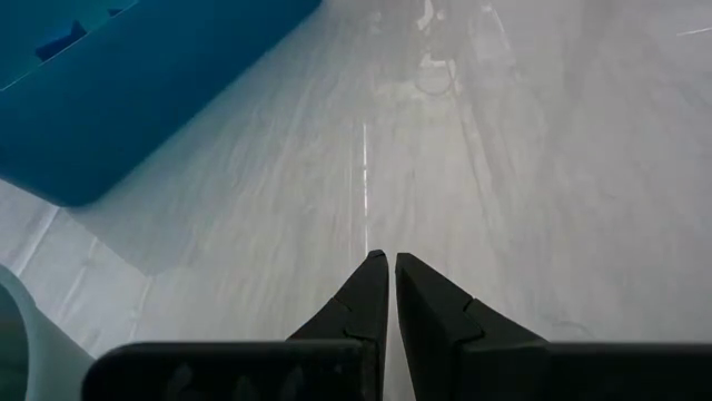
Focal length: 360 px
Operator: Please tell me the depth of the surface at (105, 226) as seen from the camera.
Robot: I'd estimate 7.2 inches.
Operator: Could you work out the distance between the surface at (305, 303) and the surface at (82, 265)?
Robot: Approximately 4.6 inches.
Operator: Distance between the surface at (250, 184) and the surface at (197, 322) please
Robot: My estimate is 2.7 inches.
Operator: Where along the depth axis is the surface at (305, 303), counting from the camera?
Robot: Approximately 5.5 inches.
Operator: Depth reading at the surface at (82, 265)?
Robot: It's about 6.8 inches away.
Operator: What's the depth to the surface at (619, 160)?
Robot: The camera is 5.9 inches from the surface at (619, 160).
